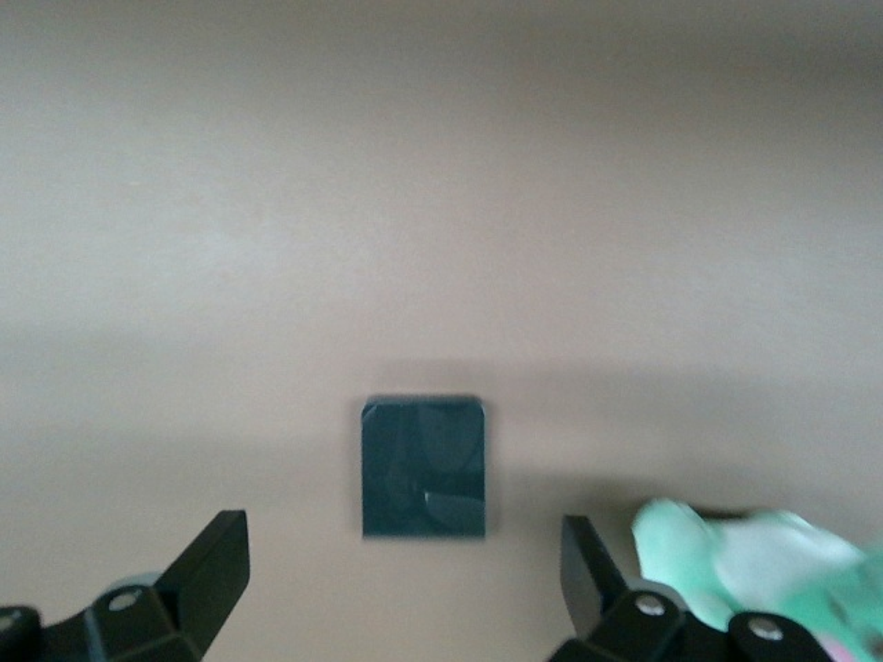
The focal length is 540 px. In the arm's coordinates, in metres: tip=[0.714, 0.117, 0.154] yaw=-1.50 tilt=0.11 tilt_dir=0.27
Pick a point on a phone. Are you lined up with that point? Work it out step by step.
Phone: at (424, 466)
Where the gripper would land: (430, 429)
Offset right in the image ≈ -0.005 m
Offset up in the image ≈ -0.023 m
Image right, in the arm's axes = (cos(yaw), sin(yaw)) = (cos(-1.50), sin(-1.50)) = (0.071, -0.997)
Image up, in the arm's axes = (-sin(yaw), cos(yaw)) = (0.997, 0.071)
Move = offset right × image right + offset up × image up = -0.005 × (0.071, -0.997) + (-0.023) × (0.997, 0.071) = (-0.023, 0.003) m
Target = tip + move = (0.714, 0.117) + (-0.023, 0.003) = (0.691, 0.120) m
Distance to move = √((-0.023)² + 0.003²) = 0.023 m
Lined up (within 0.02 m)? 0.023 ≥ 0.02, so no
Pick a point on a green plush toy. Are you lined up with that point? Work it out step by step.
Green plush toy: at (745, 560)
Where the gripper would land: (430, 429)
Offset right in the image ≈ 0.149 m
Offset up in the image ≈ -0.049 m
Image right, in the arm's axes = (cos(yaw), sin(yaw)) = (cos(-1.50), sin(-1.50)) = (0.071, -0.997)
Image up, in the arm's axes = (-sin(yaw), cos(yaw)) = (0.997, 0.071)
Move = offset right × image right + offset up × image up = 0.149 × (0.071, -0.997) + (-0.049) × (0.997, 0.071) = (-0.038, -0.152) m
Target = tip + move = (0.714, 0.117) + (-0.038, -0.152) = (0.676, -0.035) m
Distance to move = √((-0.038)² + (-0.152)²) = 0.157 m
Lined up (within 0.02 m)? 0.157 ≥ 0.02, so no
